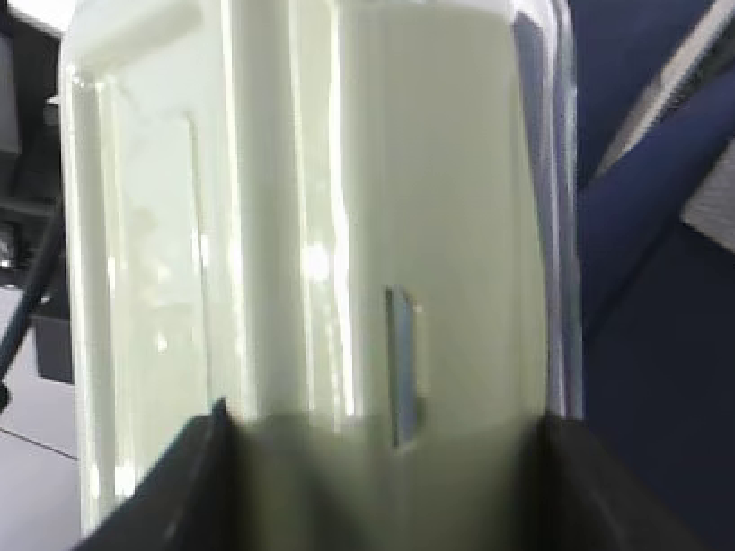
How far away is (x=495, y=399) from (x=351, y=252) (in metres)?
0.024

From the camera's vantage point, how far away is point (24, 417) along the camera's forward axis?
4.419 ft

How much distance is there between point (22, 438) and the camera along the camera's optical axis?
1.366 metres

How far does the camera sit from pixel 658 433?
7.13 inches

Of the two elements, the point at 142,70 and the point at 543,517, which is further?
the point at 142,70

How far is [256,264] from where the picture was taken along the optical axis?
107 mm

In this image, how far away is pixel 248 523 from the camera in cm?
10.6

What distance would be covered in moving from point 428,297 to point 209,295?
3.6 cm

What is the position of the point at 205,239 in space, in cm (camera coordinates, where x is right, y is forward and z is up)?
(-2.2, 12.3, 0.5)

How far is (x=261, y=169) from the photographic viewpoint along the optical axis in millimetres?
108

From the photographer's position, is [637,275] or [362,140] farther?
[637,275]

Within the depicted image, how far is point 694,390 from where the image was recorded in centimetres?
18.1

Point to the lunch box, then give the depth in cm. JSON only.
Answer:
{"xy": [318, 205], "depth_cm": 10.2}

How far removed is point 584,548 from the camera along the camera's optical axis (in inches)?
3.44

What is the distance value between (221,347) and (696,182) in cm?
10.9

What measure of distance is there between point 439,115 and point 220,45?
31mm

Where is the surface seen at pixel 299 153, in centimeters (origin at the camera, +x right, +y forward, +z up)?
(-0.8, 10.5, 1.5)

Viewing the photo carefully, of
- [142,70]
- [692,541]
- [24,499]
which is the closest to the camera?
[692,541]
